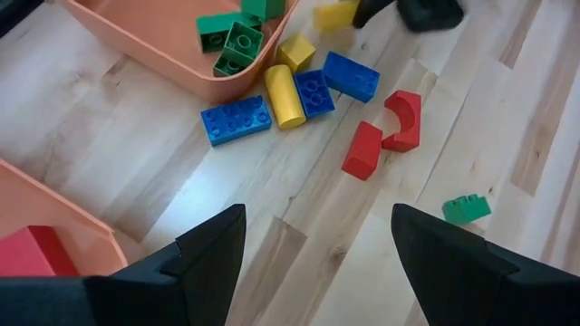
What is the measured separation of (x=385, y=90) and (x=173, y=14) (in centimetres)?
25.6

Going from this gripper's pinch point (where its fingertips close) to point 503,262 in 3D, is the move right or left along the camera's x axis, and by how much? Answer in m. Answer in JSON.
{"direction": "right", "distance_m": 0.035}

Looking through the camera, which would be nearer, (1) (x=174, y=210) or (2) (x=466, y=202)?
(1) (x=174, y=210)

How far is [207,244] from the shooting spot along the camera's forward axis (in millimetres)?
70

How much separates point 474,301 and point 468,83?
39.1cm

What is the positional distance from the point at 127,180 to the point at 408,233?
0.267 m

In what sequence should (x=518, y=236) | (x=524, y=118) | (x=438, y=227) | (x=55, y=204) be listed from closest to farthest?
1. (x=438, y=227)
2. (x=55, y=204)
3. (x=518, y=236)
4. (x=524, y=118)

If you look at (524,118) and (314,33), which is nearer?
(314,33)

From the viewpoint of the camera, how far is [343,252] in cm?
30.0

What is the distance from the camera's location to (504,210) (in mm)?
347

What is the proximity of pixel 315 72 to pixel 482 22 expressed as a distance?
27.8cm

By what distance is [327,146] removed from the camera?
32.3 cm

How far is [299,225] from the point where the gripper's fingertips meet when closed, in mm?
193

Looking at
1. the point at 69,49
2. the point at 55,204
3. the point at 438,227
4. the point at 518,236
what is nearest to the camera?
the point at 438,227

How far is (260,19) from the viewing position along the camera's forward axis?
28.6 cm

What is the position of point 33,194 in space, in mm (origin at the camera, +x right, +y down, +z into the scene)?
(-230, 25, 259)

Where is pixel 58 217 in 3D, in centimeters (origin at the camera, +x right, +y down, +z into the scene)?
(-20.8, 4.6, 25.8)

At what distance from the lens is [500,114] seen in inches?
14.88

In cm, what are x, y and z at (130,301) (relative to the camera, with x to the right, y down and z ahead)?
(-2.3, 1.9, 4.1)

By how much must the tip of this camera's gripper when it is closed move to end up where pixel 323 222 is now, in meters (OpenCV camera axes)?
(0.022, 0.039, 0.194)

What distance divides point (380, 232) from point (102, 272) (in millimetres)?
267

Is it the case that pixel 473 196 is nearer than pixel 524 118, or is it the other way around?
pixel 473 196

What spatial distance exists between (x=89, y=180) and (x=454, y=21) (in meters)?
0.353

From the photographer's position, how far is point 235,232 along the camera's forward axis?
3.40 inches

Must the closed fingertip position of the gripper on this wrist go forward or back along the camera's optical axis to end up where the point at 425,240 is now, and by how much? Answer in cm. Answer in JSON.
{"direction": "back", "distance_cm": 2.6}

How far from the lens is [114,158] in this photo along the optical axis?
0.916 ft

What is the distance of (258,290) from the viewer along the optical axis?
0.277 m
